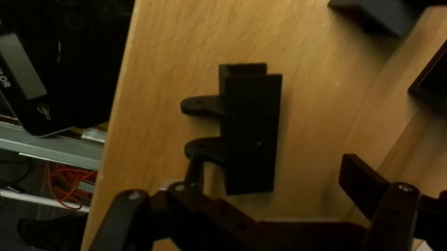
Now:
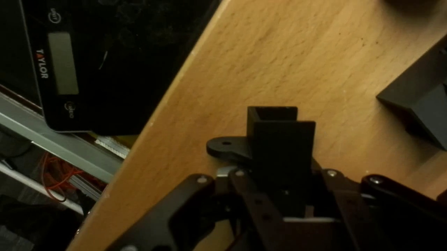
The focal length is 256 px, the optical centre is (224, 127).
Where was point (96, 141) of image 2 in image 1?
[82, 136]
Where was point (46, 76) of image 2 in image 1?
[9, 84]
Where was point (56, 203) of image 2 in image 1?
[73, 212]
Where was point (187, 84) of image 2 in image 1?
[139, 45]
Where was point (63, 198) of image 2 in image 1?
[78, 206]
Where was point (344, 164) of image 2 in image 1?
[314, 83]
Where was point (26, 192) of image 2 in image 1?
[41, 210]
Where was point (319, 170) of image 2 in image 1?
on the gripper
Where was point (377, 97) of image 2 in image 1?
[328, 4]
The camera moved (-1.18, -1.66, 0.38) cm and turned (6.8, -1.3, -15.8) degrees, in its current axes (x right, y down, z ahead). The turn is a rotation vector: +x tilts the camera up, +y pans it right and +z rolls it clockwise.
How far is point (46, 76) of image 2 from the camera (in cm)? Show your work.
Match in image 1: (9, 84)
Lens distortion: small
With the camera's turn undone = (9, 84) rotated by (-6.8, 1.3, 15.8) degrees = (39, 61)
Disparity in y = 61 − 76 = -15 px
Pixels from centre = 61 − 127 = -66 px
Depth = (focal length × move down − pixels from centre × move ahead) ÷ disparity = (256 × (-1.66) − (-66) × 0.38) ÷ (-15) = (-424.96 − (-25.08)) ÷ (-15) = -399.88 ÷ (-15) = 26.7 cm
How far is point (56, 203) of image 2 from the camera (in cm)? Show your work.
Match in image 1: (73, 212)
Lens distortion: small
With the camera's turn undone = (73, 212) rotated by (-6.8, 1.3, 15.8) degrees = (53, 200)
Disparity in x = 53 − 56 = -3 px, too small to triangulate
Depth ≈ 132.7 cm
